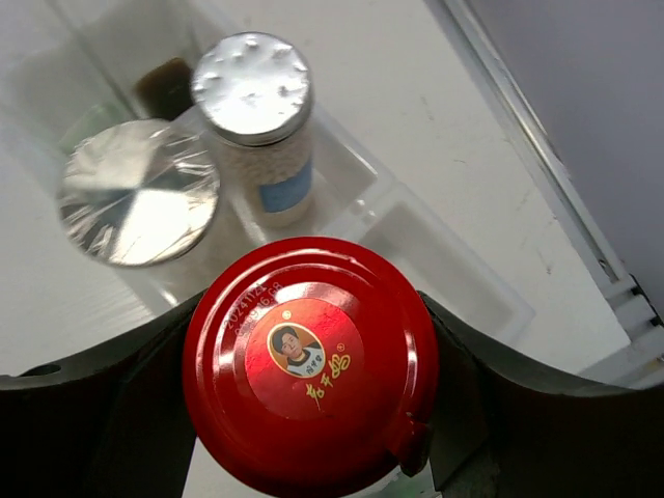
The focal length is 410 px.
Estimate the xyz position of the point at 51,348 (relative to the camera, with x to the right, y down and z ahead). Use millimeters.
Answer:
(-212, 70, 303)

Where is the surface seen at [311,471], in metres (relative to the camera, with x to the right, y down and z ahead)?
(-0.005, 0.048, 0.089)

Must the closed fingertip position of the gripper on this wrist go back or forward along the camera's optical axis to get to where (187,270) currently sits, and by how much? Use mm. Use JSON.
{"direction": "forward", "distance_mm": 43}

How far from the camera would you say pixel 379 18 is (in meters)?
0.385

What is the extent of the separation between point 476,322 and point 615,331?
0.391ft

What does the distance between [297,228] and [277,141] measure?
13.3 centimetres

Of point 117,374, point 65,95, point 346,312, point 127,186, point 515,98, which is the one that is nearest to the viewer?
point 117,374

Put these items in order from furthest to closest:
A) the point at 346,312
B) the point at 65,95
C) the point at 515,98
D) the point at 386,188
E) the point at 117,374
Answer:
the point at 515,98
the point at 65,95
the point at 386,188
the point at 346,312
the point at 117,374

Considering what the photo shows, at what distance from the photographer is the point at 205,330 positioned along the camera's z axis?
10.1 centimetres

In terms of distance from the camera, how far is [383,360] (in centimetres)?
9.8

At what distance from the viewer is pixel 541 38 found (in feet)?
1.234

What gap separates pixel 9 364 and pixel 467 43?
48.9 centimetres

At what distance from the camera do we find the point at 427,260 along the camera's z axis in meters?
0.329

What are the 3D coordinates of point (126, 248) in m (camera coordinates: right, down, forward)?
(-0.085, -0.003, 0.166)

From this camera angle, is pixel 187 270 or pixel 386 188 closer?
pixel 187 270

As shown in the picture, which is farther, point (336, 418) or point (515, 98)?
point (515, 98)

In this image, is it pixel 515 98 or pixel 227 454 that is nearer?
pixel 227 454

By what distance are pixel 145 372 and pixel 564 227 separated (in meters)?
0.375

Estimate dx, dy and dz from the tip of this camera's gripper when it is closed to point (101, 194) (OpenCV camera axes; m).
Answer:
(-0.094, -0.043, 0.026)

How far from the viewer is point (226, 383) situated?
95mm

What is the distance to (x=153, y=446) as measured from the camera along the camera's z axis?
0.304 feet

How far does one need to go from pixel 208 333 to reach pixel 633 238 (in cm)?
40.6

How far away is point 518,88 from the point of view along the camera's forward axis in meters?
0.409

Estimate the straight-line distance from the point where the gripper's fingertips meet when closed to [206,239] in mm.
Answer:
61

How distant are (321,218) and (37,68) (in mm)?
283

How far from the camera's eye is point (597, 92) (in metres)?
0.347

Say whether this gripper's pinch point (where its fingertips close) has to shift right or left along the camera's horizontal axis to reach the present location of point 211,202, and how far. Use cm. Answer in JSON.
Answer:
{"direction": "left", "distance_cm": 4.6}
